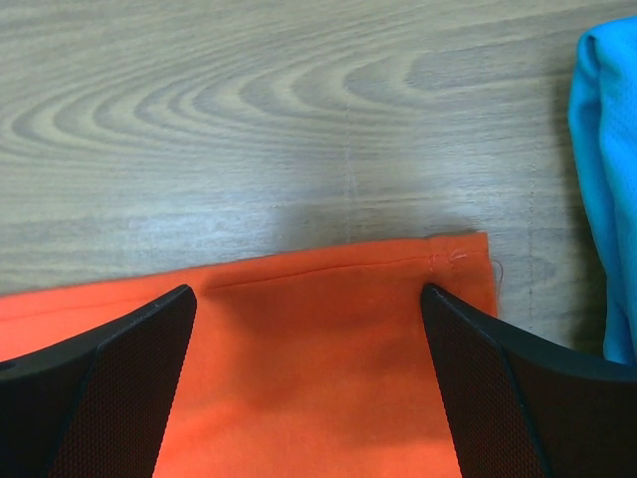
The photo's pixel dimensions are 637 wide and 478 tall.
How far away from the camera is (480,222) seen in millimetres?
147

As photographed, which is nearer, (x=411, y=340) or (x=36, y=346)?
(x=411, y=340)

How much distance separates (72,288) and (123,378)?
0.106 meters

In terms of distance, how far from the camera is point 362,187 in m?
0.152

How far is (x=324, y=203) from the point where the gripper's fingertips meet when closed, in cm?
3.6

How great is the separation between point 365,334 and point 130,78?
0.471 ft

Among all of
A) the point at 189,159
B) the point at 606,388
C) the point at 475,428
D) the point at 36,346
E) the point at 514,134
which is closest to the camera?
the point at 606,388

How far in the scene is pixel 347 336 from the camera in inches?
6.17

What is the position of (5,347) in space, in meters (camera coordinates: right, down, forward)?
(-0.154, 0.051, 0.188)

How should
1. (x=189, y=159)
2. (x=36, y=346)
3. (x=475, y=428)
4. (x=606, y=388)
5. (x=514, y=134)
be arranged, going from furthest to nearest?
(x=36, y=346)
(x=189, y=159)
(x=514, y=134)
(x=475, y=428)
(x=606, y=388)

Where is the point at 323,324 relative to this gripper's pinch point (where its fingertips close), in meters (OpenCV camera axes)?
(0.007, 0.014, 0.008)

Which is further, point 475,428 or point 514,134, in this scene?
point 514,134

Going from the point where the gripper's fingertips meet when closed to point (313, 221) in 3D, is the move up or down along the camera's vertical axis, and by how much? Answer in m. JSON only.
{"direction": "up", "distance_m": 0.027}

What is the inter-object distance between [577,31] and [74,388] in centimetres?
18.2

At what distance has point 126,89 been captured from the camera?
0.163 meters

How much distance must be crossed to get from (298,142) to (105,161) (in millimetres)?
86

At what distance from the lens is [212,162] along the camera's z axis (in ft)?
0.526

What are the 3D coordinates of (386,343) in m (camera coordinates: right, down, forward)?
(0.026, 0.040, 0.155)

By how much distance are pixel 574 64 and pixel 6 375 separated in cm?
18.1

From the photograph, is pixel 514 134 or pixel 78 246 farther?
pixel 78 246

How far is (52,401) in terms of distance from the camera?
7.1 cm

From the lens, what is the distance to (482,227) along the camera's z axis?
14.7cm

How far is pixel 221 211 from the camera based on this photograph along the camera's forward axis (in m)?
0.162

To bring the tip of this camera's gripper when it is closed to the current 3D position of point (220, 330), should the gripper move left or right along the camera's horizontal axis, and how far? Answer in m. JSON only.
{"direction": "left", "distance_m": 0.037}

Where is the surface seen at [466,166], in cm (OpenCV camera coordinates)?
(5.4, -2.8, 14.5)

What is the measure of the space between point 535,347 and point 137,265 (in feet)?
0.508

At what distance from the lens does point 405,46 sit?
5.67 inches
